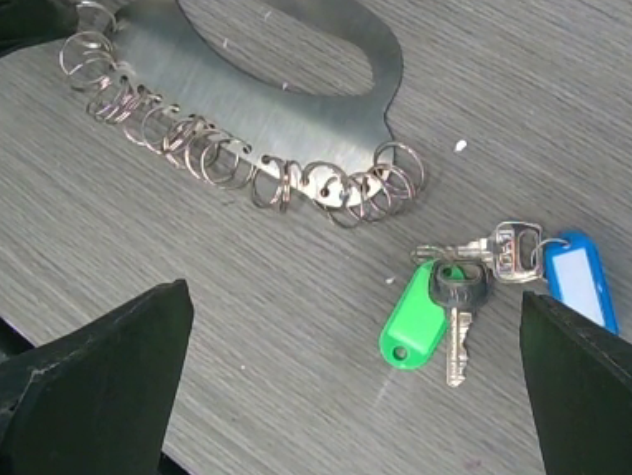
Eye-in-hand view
Does the blue tag near x=579, y=287 sit sideways between the green tag near x=414, y=330 and the image's right edge?
Yes
As the wrist camera sees it, which direction, left or right, brings the gripper toward contact with the blue tag near x=579, y=287?
Right
